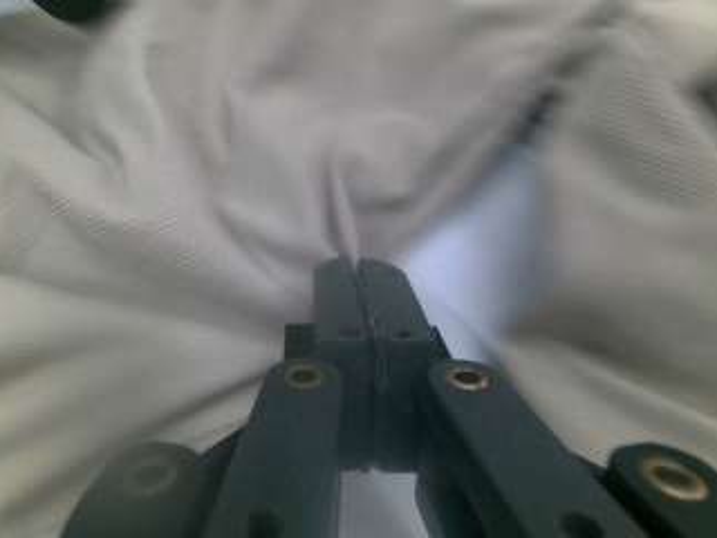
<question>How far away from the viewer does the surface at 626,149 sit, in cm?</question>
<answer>12.2</answer>
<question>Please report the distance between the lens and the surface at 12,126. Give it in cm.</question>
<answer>11.2</answer>
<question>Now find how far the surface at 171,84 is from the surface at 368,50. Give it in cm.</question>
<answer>5.7</answer>
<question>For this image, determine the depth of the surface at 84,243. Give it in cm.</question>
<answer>9.6</answer>
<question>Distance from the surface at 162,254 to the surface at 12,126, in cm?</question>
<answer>5.8</answer>
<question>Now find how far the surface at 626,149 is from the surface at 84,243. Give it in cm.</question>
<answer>12.5</answer>
